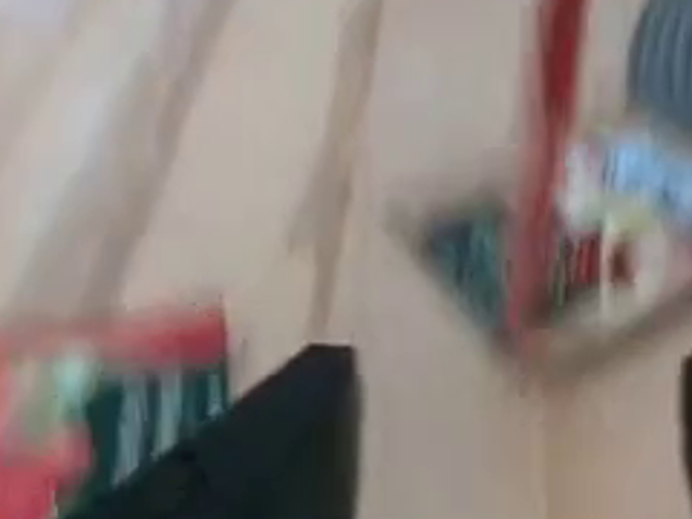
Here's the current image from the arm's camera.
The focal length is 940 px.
Query: is the camera less than 50 centimeters away from the surface at (x=350, y=333)
Result: Yes.
Query: is the camera less than 20 centimeters away from the surface at (x=333, y=485)
Result: Yes.
Query: is the camera less than 47 centimeters away from the surface at (x=578, y=278)
Result: Yes.
Query: is the camera less than 42 centimeters away from the surface at (x=7, y=252)
Result: Yes.
Query: is the camera less than 12 centimeters away from the surface at (x=131, y=33)
Result: No.
